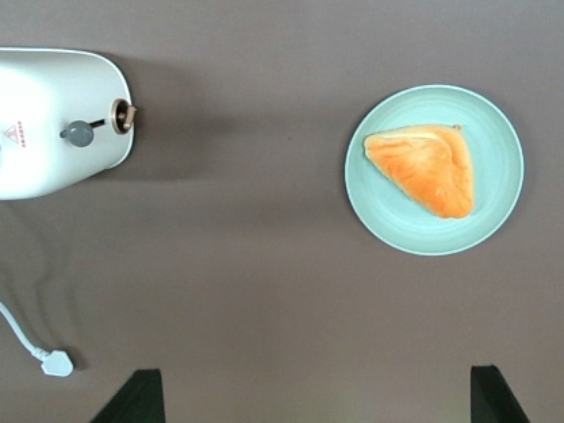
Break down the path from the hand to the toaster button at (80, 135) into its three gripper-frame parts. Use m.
left: 0.241; up: 0.056; forward: 0.323

